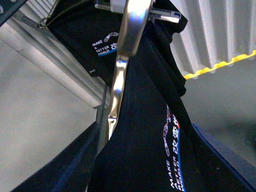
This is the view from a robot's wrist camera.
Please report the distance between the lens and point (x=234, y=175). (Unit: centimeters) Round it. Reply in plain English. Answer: Estimated at 6 centimetres.
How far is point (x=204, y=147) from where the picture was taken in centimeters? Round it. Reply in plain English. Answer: Approximately 8 centimetres.
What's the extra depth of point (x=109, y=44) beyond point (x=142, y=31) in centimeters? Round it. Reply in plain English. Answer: About 67 centimetres further away.
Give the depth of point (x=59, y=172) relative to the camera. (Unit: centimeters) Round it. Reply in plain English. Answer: Depth: 6 centimetres.
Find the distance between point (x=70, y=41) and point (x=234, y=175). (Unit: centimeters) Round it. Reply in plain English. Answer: About 81 centimetres apart.
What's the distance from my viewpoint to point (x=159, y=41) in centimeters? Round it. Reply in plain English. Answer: That's 76 centimetres.
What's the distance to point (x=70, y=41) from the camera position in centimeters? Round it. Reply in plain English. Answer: 75 centimetres or so.
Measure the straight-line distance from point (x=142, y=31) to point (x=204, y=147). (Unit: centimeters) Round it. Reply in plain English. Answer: My estimate is 11 centimetres.
